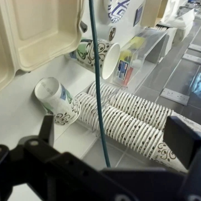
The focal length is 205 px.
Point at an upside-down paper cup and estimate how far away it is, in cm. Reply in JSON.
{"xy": [59, 101], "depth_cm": 45.8}
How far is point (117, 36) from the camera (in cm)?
75.5
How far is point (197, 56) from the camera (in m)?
1.215
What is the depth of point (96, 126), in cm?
64.8
